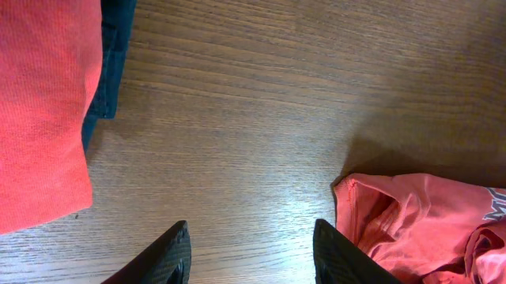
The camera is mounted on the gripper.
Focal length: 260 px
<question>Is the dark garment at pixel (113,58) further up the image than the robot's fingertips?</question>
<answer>Yes.</answer>
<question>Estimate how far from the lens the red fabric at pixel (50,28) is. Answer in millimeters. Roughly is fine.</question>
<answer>It's about 82 mm away.</answer>
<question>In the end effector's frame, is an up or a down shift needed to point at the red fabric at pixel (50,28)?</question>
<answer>In gripper coordinates, pointing straight at the red fabric at pixel (50,28) requires the gripper to move up.</answer>
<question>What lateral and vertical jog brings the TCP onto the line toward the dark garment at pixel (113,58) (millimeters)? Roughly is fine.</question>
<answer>Slide 75 mm left and 52 mm up.</answer>
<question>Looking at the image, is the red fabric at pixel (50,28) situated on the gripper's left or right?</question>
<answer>Left, that's it.</answer>
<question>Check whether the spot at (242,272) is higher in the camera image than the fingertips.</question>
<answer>No.</answer>
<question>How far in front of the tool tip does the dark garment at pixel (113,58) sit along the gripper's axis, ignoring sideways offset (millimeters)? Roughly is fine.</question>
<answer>The dark garment at pixel (113,58) is 73 mm ahead.</answer>
